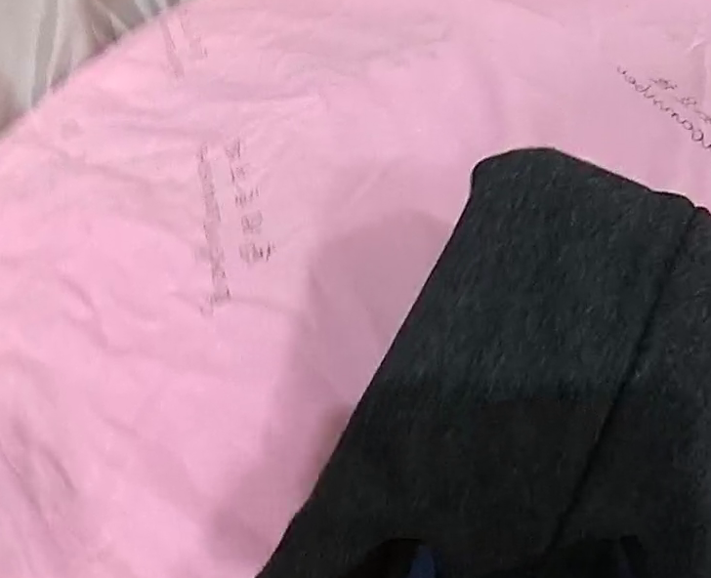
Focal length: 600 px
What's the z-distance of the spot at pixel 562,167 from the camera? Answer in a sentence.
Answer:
It's 13.9 cm away.
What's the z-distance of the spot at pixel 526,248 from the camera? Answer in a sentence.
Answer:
It's 12.9 cm away.
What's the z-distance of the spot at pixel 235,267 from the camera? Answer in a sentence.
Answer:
It's 21.1 cm away.
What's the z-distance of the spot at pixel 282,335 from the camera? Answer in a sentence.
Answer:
It's 18.4 cm away.
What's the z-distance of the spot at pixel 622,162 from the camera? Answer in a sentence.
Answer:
It's 20.9 cm away.
